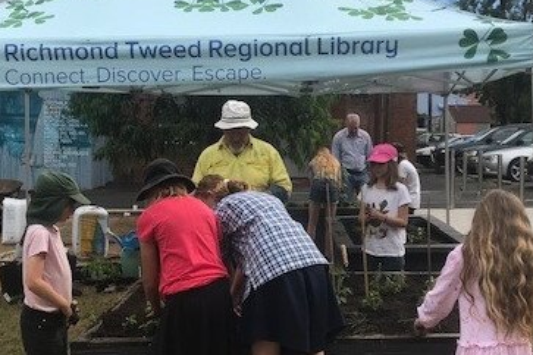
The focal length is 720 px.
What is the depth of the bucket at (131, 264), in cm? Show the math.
Opposite edges: (130, 250), (130, 279)
Actual size ≈ 29.7 cm
Size in the image = 279 − 250 = 29 px
Distance = focal length × actual size ÷ size in the image = 720 × 29.7 ÷ 29 = 737.4 cm
